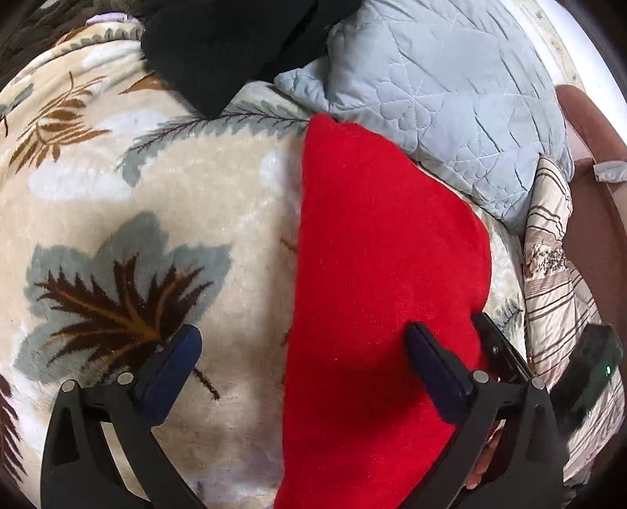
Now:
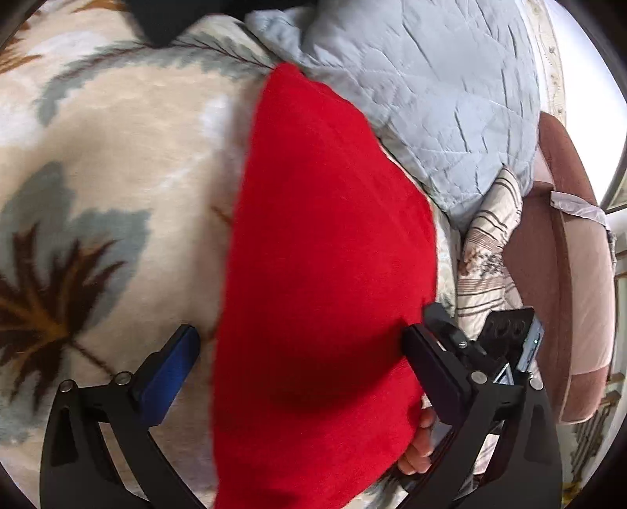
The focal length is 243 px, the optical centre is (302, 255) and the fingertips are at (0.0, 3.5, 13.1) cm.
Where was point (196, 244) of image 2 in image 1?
[269, 269]
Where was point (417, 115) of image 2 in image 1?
[442, 131]
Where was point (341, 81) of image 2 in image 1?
[369, 119]
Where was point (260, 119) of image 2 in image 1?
[305, 166]
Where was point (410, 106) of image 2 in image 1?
[432, 124]
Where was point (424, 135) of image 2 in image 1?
[455, 148]
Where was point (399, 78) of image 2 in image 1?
[415, 101]
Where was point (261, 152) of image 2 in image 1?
[309, 192]
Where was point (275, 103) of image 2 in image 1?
[315, 150]
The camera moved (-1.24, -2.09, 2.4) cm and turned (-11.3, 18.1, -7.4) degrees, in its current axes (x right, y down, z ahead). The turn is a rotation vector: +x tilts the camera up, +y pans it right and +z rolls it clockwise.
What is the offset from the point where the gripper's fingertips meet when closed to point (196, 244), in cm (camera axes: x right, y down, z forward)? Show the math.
Same point in image 1: (269, 269)
Lens distortion: small
Corrected for the turn = (269, 269) rotated by (11.3, -18.1, 7.4) degrees = (185, 209)
Parallax in y = 209 - 244 = -35 px
Pixels from centre = 209 - 255 = -46 px
Depth = (focal length * move down - pixels from centre * move ahead) / parallax = (243 * (-2.09) - (-46) * 2.4) / (-35) = (-507.87 - (-110.4)) / (-35) = -397.47 / (-35) = 11.4 cm
Right of the camera ≈ -5.4 cm
Down from the camera ≈ -0.6 cm
Offset = (right, down, depth) - fingertips = (-5.4, -0.6, 11.4) - (0.0, 3.5, 13.1) = (-5.4, -4.1, -1.7) cm
Between the fingers? no
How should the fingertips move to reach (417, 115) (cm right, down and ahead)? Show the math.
Same point in image 1: (442, 131)
Lens distortion: too large to triangulate
Depth ≈ 20.7 cm
Right of the camera ≈ 12.4 cm
Down from the camera ≈ -15.1 cm
Offset = (right, down, depth) - fingertips = (12.4, -15.1, 20.7) - (0.0, 3.5, 13.1) = (12.4, -18.6, 7.6) cm
Between the fingers? no
